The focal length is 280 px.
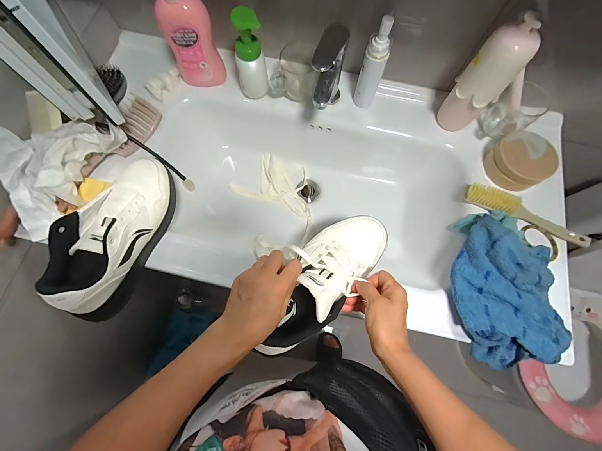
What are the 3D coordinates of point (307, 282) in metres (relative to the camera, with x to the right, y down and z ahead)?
(0.008, 0.073, 0.352)

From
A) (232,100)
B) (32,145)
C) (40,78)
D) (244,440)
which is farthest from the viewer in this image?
(232,100)

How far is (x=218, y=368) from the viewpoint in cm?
29.7

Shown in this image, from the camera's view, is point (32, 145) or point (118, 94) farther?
point (118, 94)

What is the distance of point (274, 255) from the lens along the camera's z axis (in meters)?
0.357

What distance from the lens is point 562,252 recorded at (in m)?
0.503

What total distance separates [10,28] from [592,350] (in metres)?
1.571

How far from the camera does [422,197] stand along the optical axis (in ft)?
2.018

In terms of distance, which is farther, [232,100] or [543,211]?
[232,100]

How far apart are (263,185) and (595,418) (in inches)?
45.59

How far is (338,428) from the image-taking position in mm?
301

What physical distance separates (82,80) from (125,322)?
806 mm

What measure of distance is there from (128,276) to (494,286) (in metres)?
0.586

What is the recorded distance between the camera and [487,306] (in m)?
0.437

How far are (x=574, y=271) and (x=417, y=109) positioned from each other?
3.068 ft

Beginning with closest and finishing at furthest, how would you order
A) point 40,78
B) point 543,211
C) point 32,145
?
point 40,78 → point 32,145 → point 543,211

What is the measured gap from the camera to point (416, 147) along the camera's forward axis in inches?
24.09

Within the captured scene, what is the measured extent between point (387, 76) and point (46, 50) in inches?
23.08

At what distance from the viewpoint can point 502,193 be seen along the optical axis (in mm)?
508

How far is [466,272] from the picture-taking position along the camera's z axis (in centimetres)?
46.7

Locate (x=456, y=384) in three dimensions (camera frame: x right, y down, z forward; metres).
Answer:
(0.689, 0.705, 1.224)

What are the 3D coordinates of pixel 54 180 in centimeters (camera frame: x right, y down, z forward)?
(-40.5, -7.4, 45.2)

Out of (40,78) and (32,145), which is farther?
(32,145)
